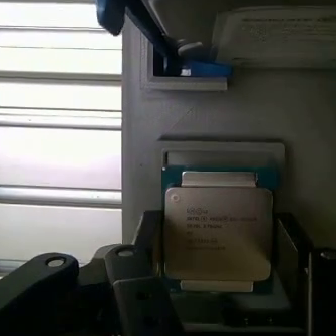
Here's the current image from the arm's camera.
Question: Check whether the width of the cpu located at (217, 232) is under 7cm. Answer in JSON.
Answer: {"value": true}

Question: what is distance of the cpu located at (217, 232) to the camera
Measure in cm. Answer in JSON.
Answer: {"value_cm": 13.8}

